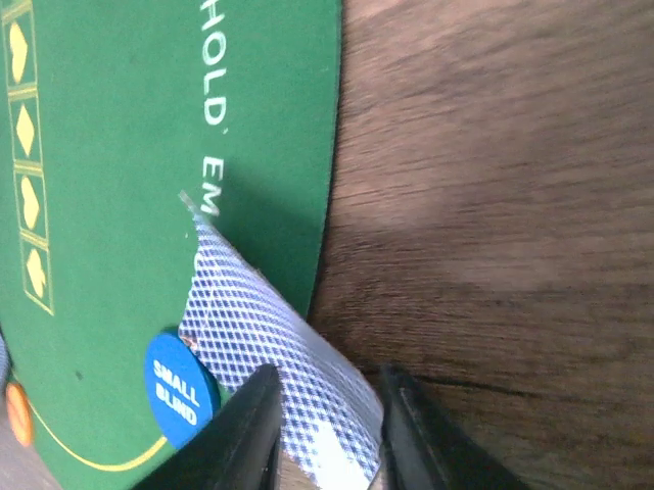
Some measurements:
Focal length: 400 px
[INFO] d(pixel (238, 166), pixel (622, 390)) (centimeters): 10.7
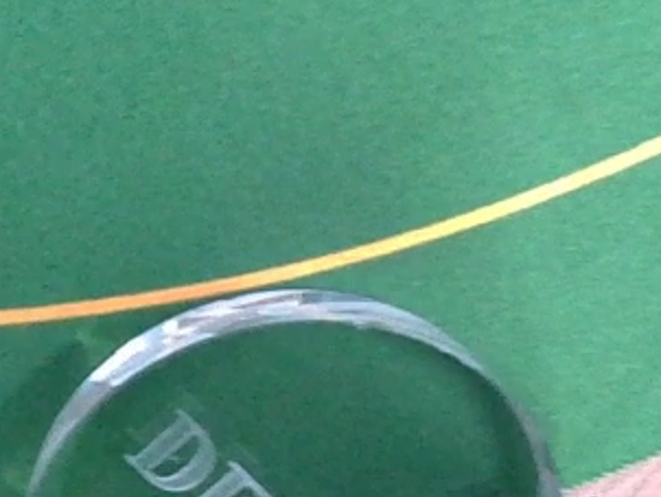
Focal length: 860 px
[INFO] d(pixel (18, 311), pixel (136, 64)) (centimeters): 2.9
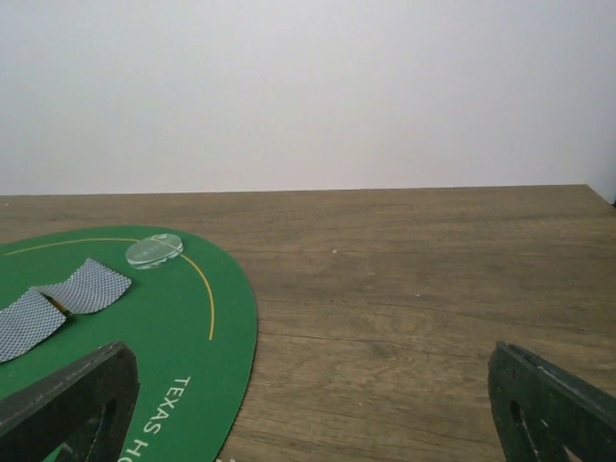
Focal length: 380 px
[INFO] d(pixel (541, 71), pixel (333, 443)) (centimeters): 44.5
